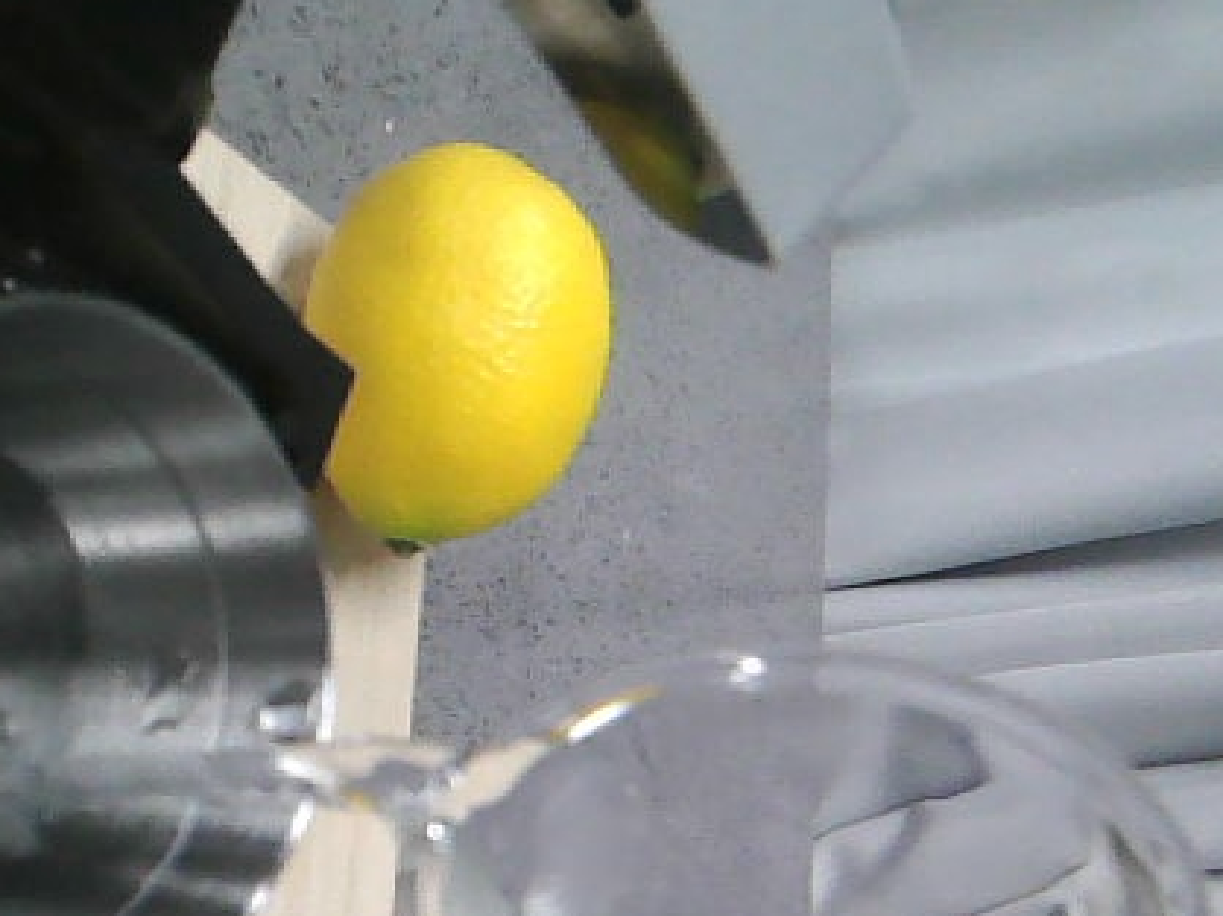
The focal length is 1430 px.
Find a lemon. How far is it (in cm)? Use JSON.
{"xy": [463, 276], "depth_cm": 28.5}
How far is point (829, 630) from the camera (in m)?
0.683
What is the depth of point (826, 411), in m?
0.710
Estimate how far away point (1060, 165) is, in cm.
72.4
